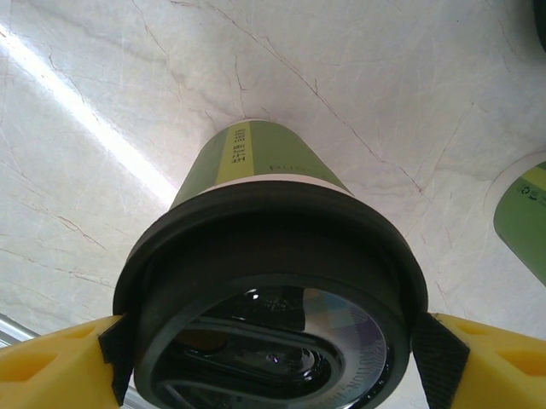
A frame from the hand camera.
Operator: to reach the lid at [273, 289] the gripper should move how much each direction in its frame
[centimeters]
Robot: left 0.0, up 2.1, back 0.7
